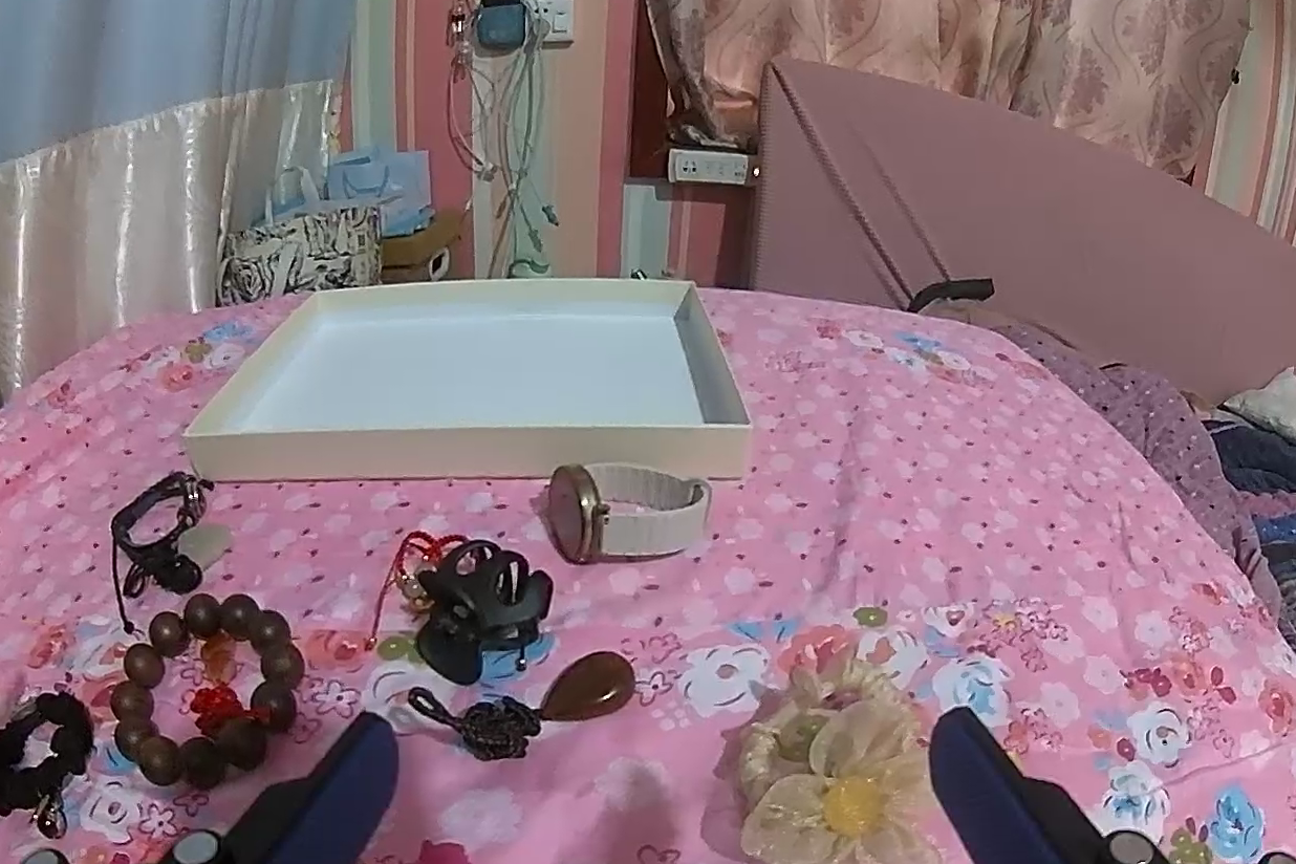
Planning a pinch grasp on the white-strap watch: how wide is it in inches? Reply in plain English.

It's about 3.0 inches across.

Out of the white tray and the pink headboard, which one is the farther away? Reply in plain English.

That's the pink headboard.

